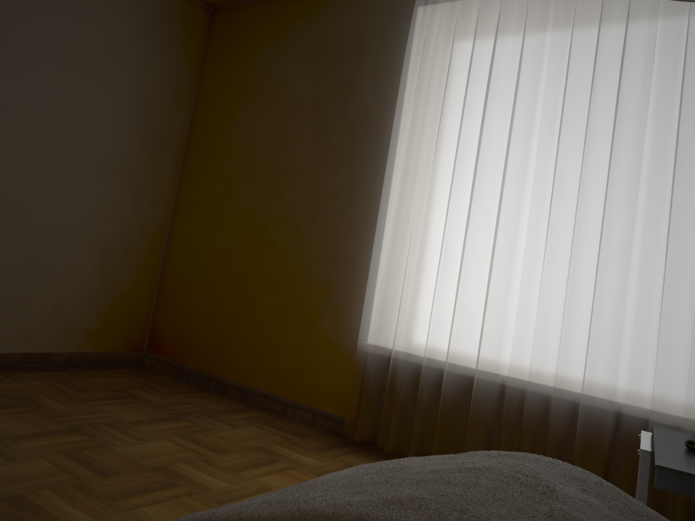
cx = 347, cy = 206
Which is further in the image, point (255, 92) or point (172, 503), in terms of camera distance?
point (255, 92)

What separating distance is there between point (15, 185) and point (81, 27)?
0.98m

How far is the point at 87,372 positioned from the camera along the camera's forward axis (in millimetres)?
3496

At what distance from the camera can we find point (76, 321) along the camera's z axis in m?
3.52

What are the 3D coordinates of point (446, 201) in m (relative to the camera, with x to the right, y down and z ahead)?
(0.46, -0.03, 2.78)

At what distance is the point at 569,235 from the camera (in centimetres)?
243

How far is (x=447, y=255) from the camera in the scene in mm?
2696

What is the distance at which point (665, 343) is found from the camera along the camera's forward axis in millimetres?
2140

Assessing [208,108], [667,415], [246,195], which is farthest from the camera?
[208,108]

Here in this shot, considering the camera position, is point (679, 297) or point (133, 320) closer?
point (679, 297)

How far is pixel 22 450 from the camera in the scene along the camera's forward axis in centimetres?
212

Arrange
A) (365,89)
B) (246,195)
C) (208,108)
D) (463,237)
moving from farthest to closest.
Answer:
(208,108) > (246,195) > (365,89) > (463,237)

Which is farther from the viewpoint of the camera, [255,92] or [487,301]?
[255,92]

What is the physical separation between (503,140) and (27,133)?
248 centimetres

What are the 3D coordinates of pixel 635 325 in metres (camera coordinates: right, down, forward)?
(1.07, 0.44, 2.23)

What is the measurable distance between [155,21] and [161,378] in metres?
2.24

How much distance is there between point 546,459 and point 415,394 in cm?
165

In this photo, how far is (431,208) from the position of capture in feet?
9.13

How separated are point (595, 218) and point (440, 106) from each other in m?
0.90

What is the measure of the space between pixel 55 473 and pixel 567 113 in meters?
2.32

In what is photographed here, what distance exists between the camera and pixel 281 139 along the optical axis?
11.7 ft

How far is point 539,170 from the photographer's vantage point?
99.6 inches

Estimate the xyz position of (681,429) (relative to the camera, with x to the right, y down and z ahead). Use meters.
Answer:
(1.16, 0.77, 2.08)
